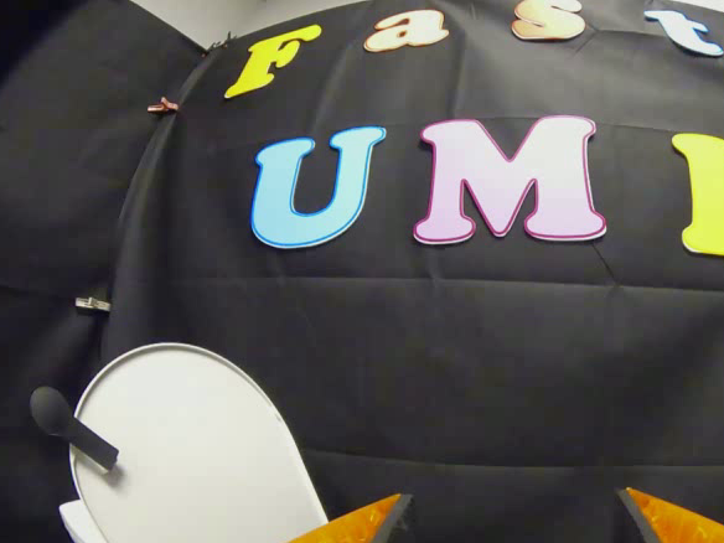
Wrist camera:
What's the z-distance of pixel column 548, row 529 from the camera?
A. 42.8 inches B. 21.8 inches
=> B.
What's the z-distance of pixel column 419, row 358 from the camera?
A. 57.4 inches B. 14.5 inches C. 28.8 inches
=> C.
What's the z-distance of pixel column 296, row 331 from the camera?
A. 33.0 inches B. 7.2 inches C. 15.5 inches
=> A.
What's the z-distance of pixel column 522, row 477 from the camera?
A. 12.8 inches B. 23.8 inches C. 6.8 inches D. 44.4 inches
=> B.
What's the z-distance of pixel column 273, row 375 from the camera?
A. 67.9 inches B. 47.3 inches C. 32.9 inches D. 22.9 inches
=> C.
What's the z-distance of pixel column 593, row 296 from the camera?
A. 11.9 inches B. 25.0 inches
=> B.
